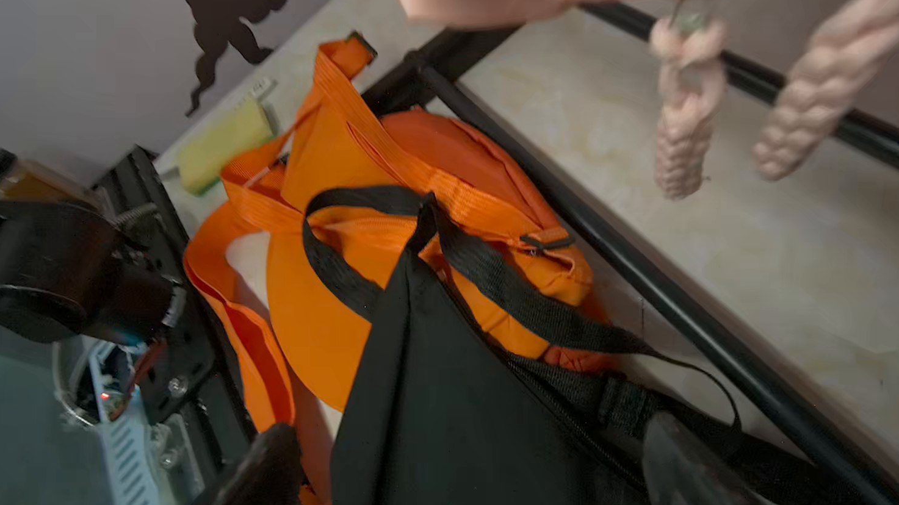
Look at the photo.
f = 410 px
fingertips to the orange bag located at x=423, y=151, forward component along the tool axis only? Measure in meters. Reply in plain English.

For the fingertips to be even with the orange bag located at x=423, y=151, the arm must advance 0.257 m.

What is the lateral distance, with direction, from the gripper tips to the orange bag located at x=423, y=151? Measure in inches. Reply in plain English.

Lining my fingers up with the orange bag located at x=423, y=151 takes a sideways move of 1.7 in to the left.

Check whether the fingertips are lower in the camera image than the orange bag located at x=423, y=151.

Yes.

